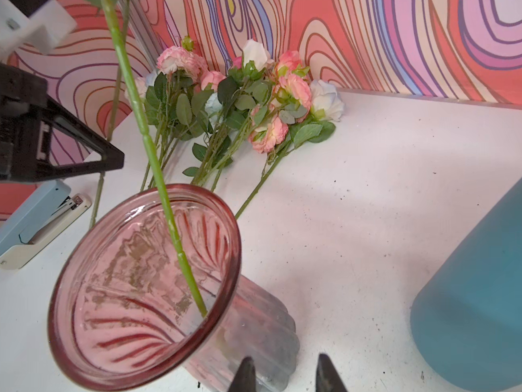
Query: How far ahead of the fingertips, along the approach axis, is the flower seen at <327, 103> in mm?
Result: 433 mm.
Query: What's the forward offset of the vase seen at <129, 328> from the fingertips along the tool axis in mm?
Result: 44 mm.
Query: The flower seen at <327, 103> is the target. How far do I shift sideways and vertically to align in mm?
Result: Right by 71 mm, then up by 42 mm.
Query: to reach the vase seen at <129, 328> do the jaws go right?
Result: No.
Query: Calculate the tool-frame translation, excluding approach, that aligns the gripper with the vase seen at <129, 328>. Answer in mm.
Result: Left by 85 mm, then down by 29 mm.
